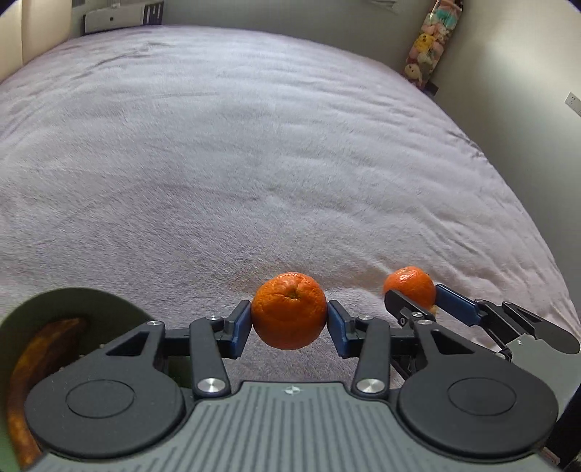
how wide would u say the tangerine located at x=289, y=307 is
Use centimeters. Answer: Approximately 3.9 cm.
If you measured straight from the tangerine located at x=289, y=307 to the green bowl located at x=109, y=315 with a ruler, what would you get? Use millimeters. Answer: Just about 138 mm.
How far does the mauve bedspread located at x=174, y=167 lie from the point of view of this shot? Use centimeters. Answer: 34.2 cm or so.
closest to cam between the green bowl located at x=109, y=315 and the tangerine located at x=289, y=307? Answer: I'd say the tangerine.
